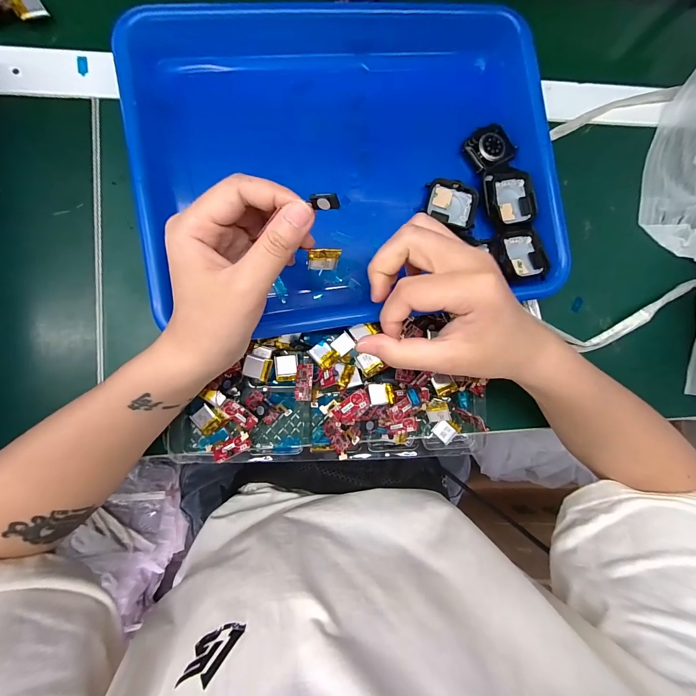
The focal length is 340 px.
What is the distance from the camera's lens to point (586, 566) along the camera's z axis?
0.769 ft

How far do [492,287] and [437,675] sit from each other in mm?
213

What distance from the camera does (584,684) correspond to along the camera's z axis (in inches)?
6.73

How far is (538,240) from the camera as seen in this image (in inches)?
11.32

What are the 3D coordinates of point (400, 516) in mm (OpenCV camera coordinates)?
(48, 157, 314)

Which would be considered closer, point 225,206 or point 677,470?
point 225,206

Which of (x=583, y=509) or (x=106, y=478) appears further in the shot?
(x=583, y=509)

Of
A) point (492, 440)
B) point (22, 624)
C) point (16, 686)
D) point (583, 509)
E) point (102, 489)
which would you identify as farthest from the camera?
point (492, 440)

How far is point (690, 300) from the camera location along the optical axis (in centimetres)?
33.9

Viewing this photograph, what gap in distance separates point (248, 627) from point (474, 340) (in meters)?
0.215

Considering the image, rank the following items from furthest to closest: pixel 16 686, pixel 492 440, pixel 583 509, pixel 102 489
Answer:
pixel 492 440
pixel 583 509
pixel 102 489
pixel 16 686

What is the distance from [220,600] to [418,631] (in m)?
0.129

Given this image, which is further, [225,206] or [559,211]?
[559,211]

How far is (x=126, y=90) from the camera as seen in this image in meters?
0.238

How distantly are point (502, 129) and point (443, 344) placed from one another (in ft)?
0.730

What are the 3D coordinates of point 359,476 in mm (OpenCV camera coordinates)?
(13, 144, 377)

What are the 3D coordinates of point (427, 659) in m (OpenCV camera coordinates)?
(0.045, 0.177, 0.192)

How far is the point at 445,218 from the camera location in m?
0.286

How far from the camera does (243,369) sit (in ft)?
0.860

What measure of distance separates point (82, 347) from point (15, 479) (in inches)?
4.21

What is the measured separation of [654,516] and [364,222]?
30.8cm

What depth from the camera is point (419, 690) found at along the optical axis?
17.8 centimetres

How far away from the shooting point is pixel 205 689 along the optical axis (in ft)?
0.549
